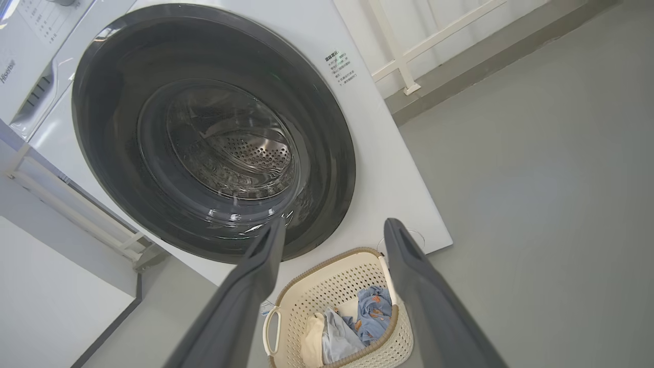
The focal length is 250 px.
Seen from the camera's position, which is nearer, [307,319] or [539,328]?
[539,328]

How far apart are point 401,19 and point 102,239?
2190 mm

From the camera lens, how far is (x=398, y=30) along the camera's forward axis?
1.088m

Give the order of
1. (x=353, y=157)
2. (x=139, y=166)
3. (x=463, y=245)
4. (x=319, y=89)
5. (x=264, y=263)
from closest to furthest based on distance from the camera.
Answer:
(x=264, y=263)
(x=319, y=89)
(x=353, y=157)
(x=139, y=166)
(x=463, y=245)

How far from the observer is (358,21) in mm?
1068

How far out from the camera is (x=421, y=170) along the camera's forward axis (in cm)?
84.3

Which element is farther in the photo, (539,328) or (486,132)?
(486,132)

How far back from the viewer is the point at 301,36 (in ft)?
1.130

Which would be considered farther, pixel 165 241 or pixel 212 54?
pixel 165 241

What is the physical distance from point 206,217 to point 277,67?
35.3cm

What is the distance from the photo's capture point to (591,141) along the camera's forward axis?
562 mm

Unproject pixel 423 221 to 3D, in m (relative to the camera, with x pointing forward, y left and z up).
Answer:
(0.526, -0.206, -0.079)

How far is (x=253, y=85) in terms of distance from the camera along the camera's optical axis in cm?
36.3

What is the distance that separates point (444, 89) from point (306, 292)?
3.219 ft

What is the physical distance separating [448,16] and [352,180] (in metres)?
1.070

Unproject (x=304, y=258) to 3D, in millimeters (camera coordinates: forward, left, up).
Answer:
(591, 47, -175)

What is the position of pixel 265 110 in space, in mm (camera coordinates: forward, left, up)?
(434, 102, 126)

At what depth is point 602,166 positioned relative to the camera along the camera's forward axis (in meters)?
0.506

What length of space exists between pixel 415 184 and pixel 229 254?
41.1 centimetres

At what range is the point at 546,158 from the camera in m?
0.602

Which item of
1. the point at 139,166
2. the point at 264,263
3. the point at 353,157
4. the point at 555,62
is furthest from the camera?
the point at 555,62

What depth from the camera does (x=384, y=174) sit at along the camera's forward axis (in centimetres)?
46.3

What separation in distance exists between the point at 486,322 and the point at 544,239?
0.660 feet
